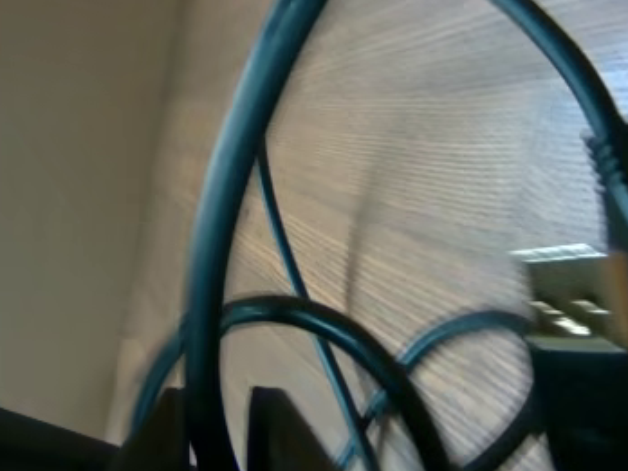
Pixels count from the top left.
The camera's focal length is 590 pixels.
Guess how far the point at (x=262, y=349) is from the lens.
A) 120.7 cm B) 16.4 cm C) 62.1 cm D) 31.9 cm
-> D
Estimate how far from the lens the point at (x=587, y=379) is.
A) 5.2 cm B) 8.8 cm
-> B
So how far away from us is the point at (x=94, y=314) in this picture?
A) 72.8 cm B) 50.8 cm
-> A
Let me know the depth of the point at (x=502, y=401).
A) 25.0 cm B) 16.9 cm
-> B
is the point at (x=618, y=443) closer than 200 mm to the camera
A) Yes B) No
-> A
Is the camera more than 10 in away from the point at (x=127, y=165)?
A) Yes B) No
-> A
